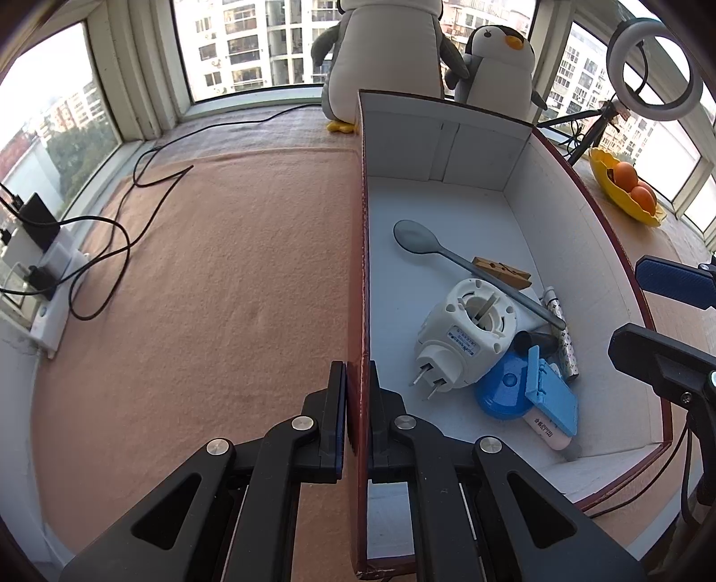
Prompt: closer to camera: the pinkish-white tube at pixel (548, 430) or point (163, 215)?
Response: pinkish-white tube at pixel (548, 430)

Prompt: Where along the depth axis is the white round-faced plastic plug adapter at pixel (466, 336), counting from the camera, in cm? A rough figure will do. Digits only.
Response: 14

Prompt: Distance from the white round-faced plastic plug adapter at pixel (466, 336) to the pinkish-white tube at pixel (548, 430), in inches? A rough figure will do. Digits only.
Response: 4

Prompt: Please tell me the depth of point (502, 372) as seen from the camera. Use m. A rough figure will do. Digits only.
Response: 0.16

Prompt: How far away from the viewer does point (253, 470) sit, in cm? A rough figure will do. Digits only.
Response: 6

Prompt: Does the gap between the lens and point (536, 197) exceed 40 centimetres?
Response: No

